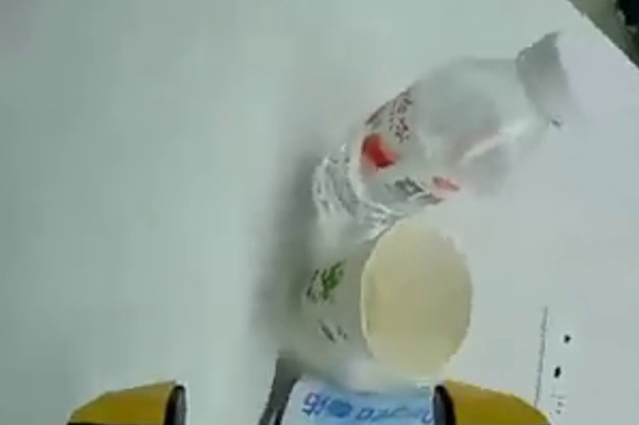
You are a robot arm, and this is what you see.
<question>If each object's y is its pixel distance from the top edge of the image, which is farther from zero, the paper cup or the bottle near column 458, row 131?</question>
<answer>the paper cup</answer>
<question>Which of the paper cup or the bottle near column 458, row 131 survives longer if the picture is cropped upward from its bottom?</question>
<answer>the bottle</answer>
